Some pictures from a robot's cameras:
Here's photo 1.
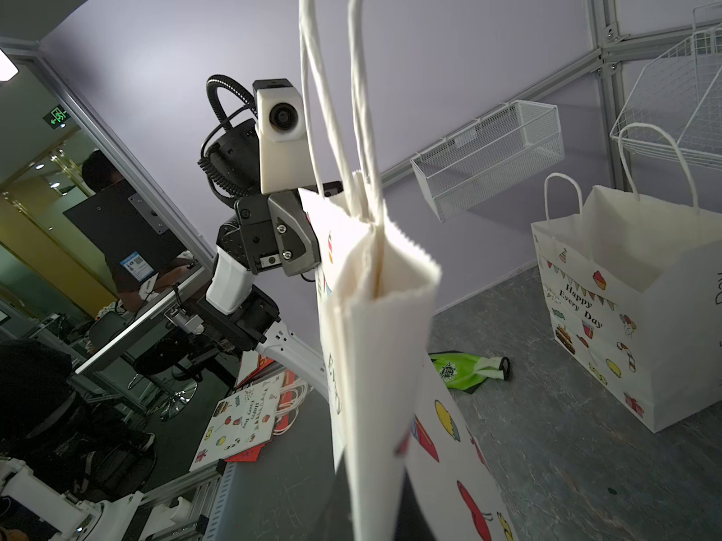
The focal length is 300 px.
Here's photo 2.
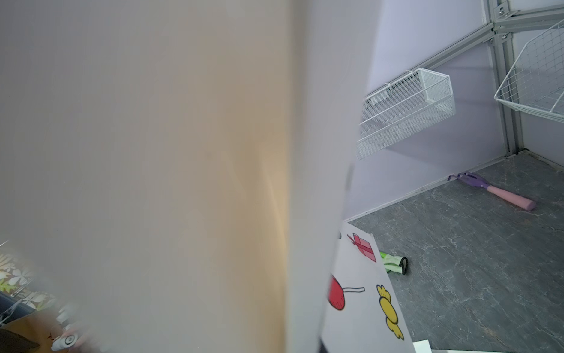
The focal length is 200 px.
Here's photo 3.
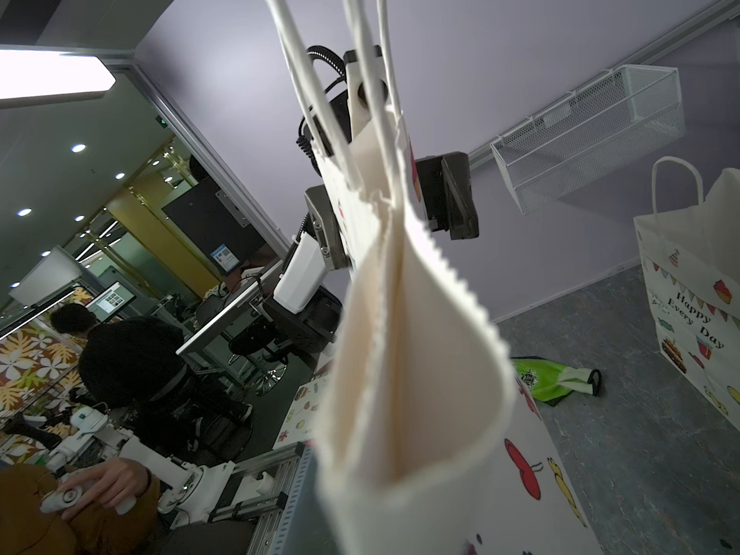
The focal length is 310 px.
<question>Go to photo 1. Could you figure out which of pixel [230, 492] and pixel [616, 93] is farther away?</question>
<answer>Pixel [230, 492].</answer>
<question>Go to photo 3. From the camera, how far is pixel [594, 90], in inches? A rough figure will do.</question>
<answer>21 inches.</answer>
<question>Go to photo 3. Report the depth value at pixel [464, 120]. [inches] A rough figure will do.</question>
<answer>25 inches.</answer>
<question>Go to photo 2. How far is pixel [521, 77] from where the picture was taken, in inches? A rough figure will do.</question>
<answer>21 inches.</answer>
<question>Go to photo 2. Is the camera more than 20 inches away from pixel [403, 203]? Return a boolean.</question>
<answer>True</answer>
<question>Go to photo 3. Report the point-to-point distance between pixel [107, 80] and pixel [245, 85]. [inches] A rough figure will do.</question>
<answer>9 inches.</answer>
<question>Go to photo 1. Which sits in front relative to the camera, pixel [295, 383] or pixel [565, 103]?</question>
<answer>Pixel [565, 103].</answer>
